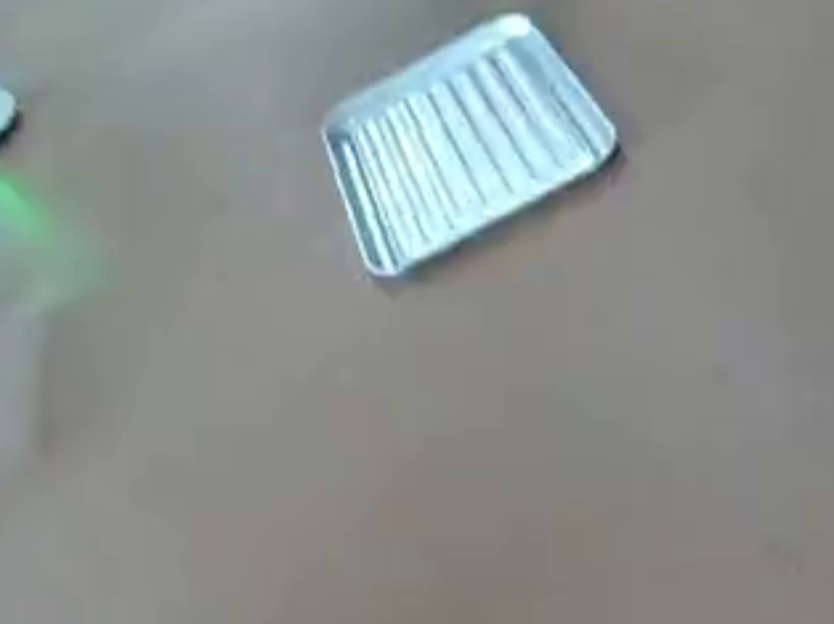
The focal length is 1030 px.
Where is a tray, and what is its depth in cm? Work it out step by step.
Position in the image: (490, 123)
Endpoints: (345, 203), (576, 77)
Size in pixels = sqrt((576 - 345)^2 + (203 - 77)^2) = 263 px
Physical size ≈ 20.1 cm
Distance from the camera = focal length * physical size / size in pixels = 1030 * 20.1 / 263 = 78.7 cm
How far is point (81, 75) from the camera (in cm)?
120.0
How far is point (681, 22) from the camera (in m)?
0.795
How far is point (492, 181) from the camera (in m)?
0.745
